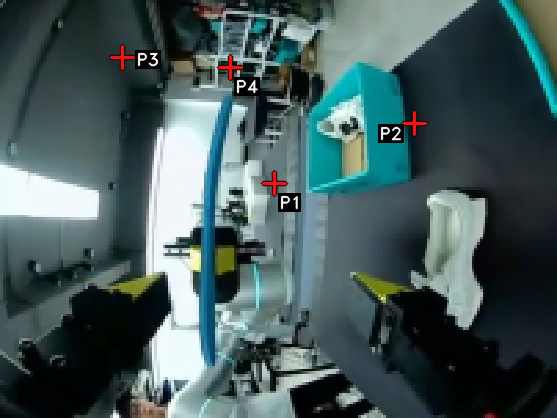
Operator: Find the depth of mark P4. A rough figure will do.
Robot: 4.2 m
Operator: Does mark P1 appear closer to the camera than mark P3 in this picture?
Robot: yes
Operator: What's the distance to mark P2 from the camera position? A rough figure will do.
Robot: 0.5 m
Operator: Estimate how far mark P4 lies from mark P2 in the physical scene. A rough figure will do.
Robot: 4.6 m
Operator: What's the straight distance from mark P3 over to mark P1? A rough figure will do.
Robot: 3.9 m
